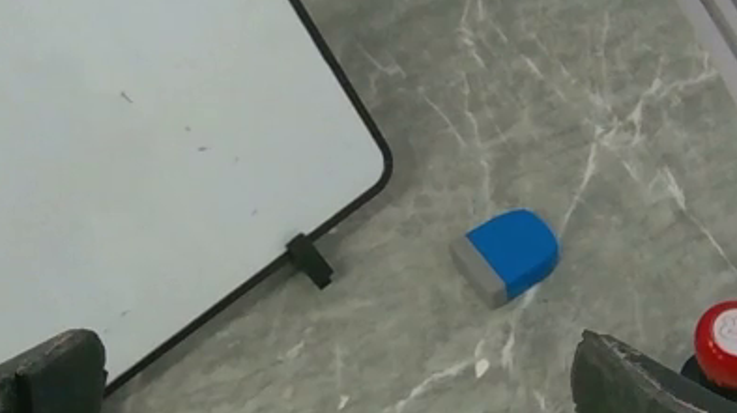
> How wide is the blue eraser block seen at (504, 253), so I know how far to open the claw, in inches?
That'd be about 2.2 in.
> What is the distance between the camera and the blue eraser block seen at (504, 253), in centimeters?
Close to 45.6 cm.
